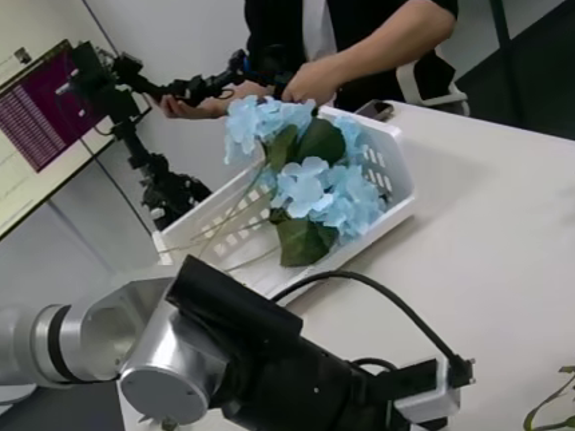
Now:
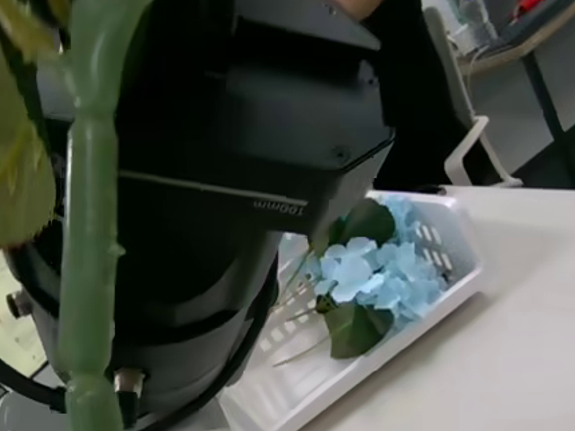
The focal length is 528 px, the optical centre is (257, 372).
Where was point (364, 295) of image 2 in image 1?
[315, 213]
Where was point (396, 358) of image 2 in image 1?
[338, 269]
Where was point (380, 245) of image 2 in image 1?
[331, 165]
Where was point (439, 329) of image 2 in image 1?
[376, 247]
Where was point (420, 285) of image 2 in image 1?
[363, 206]
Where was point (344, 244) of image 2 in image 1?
[299, 162]
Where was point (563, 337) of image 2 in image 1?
[474, 262]
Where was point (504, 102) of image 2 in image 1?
out of view
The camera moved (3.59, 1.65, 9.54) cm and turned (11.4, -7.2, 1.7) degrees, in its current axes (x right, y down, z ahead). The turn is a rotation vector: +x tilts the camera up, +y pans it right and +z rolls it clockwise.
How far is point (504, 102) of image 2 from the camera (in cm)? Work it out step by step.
Match in image 1: out of view, so can't triangulate
Estimated depth ≈ 242.8 cm
